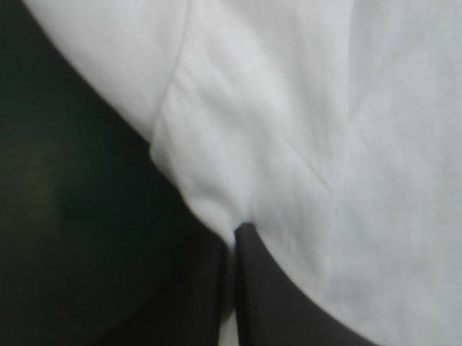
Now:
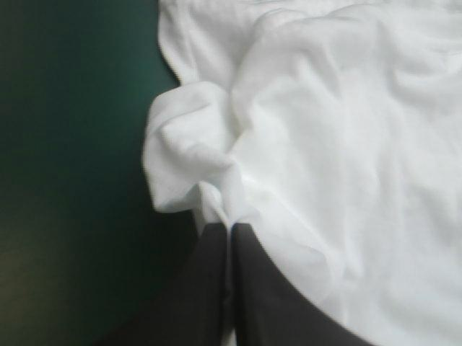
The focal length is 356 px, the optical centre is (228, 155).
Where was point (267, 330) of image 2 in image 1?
on the gripper
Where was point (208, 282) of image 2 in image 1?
on the gripper
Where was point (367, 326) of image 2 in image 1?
out of view
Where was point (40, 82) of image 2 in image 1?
out of view
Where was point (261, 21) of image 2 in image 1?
out of view
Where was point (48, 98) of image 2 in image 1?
out of view
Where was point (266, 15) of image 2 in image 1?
out of view
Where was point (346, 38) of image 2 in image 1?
out of view
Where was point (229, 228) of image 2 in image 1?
on the gripper
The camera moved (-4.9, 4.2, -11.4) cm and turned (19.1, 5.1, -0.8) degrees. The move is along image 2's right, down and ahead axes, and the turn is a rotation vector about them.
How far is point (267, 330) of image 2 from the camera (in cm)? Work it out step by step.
Same point in image 1: it moves with the camera, so can't triangulate
Estimated depth: about 6.2 cm
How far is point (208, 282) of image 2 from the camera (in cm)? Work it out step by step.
Same point in image 1: it moves with the camera, so can't triangulate
Estimated depth: about 8.1 cm
